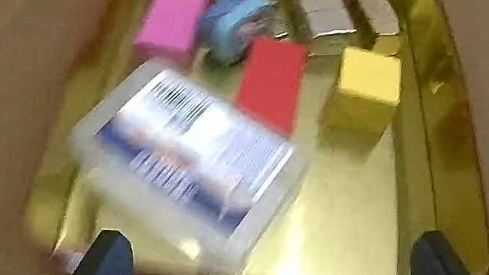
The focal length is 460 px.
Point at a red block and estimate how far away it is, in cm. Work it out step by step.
Position in the image: (269, 90)
Edge pixels: (242, 77), (299, 91)
Size in pixels = √((299 - 242)² + (91 - 77)²) = 59 px
Physical size ≈ 3.1 cm
Distance from the camera = focal length × physical size / size in pixels = 460 × 3.1 / 59 = 24.2 cm
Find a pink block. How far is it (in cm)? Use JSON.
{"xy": [166, 37], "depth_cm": 24.8}
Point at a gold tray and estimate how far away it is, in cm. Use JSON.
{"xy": [359, 210], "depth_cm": 22.6}
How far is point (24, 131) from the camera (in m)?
0.229
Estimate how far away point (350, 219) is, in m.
0.223
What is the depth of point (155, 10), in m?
0.259
